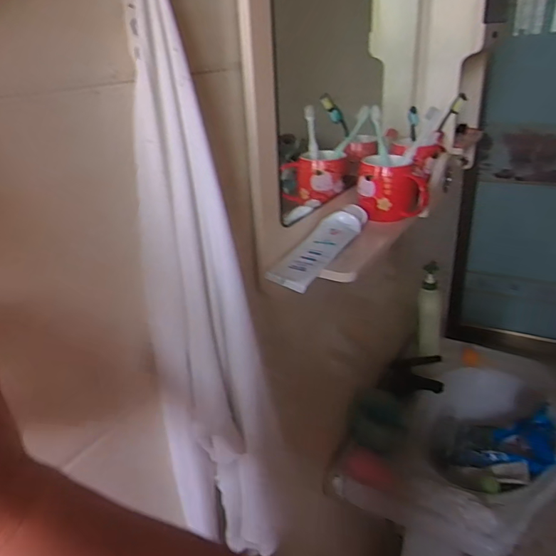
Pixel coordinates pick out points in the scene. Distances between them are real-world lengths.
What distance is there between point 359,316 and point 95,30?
115.7 cm

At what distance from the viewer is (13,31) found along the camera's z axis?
283mm

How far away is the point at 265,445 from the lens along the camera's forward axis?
5.417 feet

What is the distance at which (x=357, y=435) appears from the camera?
100.6 cm

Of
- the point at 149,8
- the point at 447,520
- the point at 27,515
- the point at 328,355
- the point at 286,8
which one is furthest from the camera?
the point at 328,355

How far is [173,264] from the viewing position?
1.369ft

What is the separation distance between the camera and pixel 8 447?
0.280m

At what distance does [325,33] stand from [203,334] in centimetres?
81.9

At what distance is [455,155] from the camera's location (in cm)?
99.4

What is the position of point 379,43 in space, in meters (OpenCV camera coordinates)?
(0.208, -0.482, 0.946)

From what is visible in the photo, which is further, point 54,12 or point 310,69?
point 310,69

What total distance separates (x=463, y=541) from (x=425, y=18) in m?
0.982

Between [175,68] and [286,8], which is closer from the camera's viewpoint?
[175,68]

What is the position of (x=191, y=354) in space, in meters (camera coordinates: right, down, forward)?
(-0.084, 0.073, 0.452)

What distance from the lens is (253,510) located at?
54.4cm

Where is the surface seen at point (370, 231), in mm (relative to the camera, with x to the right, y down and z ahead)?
(139, -72, 711)

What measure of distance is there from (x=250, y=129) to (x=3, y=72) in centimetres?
27.1

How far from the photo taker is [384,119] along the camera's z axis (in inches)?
38.74

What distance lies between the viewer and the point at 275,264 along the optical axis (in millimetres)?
590

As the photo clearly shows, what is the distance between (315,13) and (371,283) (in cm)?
73.5

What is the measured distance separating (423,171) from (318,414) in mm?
957

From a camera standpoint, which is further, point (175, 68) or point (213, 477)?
point (213, 477)

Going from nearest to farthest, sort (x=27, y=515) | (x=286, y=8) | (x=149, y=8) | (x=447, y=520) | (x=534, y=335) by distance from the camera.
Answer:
(x=27, y=515)
(x=149, y=8)
(x=447, y=520)
(x=286, y=8)
(x=534, y=335)
